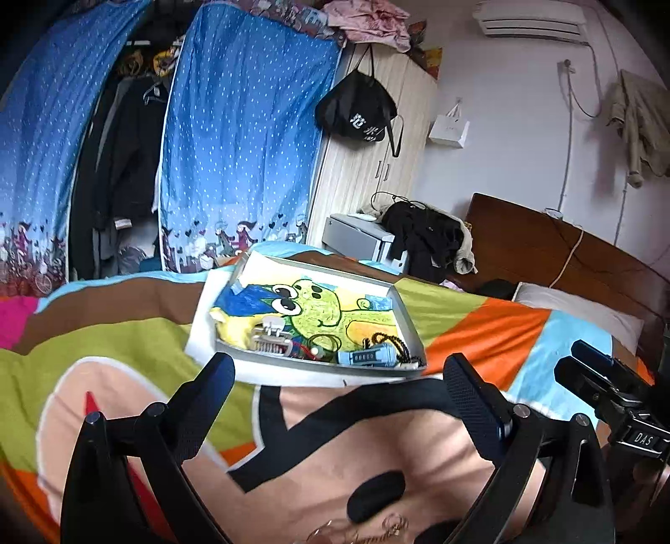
Prompt: Tell me the distance from the viewpoint to the silver hair clip at x=272, y=338. Give it in inches. Round it.
Response: 14 inches

Prompt: Find how much deeper the wooden closet at x=368, y=175 is than the shallow grey tray at x=408, y=324 in this image. Give it in inches. Round it.
Response: 30 inches

Prompt: Can you tell me whether the black bag at x=360, y=114 or the bright patchwork blanket at x=126, y=343 is closer to the camera?
Response: The bright patchwork blanket

Prompt: What's the spatial distance between the blue combination lock at x=368, y=355 and the blue curtained wardrobe at x=247, y=146 in inches? Round it.
Response: 36 inches

Prompt: 53 inches — is the blue curtained wardrobe at x=247, y=146 closer than that to the camera? Yes or no?
Response: Yes

Prompt: Is point x=478, y=358 in front of the blue combination lock at x=368, y=355, as seen from the camera? Yes or no?
Response: No

Prompt: Looking at this photo, what's the depth of point x=331, y=298 in inches? Round it.
Response: 21 inches

Prompt: Point x=497, y=113 and the black bag at x=360, y=114: distance in inches? Round it.
Response: 35 inches

